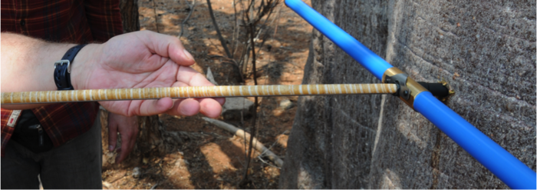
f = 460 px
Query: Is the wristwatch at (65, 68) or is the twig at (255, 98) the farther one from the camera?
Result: the twig
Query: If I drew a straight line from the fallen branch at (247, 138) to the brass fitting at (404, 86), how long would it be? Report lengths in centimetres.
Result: 110.2 centimetres
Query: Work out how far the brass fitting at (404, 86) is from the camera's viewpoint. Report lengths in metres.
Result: 0.519 metres
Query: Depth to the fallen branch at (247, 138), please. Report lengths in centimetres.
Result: 158.5 centimetres
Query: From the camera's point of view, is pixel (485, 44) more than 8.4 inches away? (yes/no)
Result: yes
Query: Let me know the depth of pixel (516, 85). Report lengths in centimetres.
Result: 47.0 centimetres
